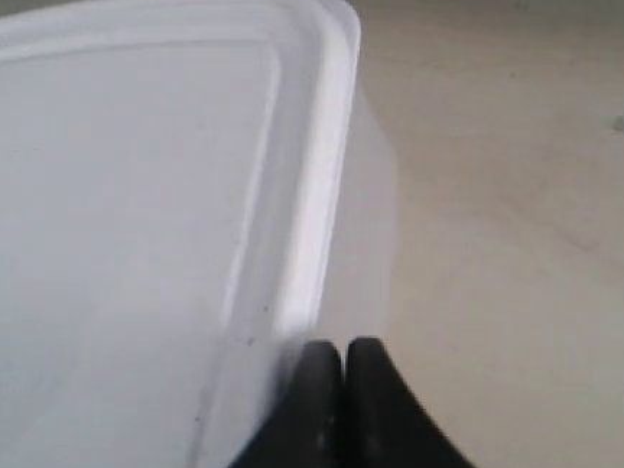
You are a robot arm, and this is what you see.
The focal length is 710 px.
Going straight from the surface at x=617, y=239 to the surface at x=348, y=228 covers 7.3 cm.
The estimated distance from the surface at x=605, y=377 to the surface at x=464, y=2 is 12.4 cm.
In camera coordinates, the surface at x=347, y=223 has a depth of 20.8 cm.
